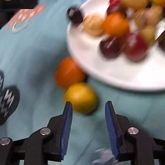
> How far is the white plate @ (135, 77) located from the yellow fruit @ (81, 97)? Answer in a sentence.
distance from the white plate @ (135, 77) to the yellow fruit @ (81, 97) is roughly 7.5 cm
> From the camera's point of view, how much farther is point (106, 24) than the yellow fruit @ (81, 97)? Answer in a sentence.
Behind the yellow fruit @ (81, 97), at a greater camera distance, sits point (106, 24), by 3.3 cm.
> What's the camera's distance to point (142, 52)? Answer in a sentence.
Point (142, 52) sits 15.8 cm from the camera.
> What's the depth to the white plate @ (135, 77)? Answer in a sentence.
The white plate @ (135, 77) is at a depth of 16.9 cm.
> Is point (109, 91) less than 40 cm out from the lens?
yep
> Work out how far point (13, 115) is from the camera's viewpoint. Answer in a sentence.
The distance between the lens and point (13, 115) is 21.5 cm.
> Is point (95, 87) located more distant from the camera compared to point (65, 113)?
yep
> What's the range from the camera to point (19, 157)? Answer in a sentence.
Judging by eye, point (19, 157) is 6.8 cm from the camera.
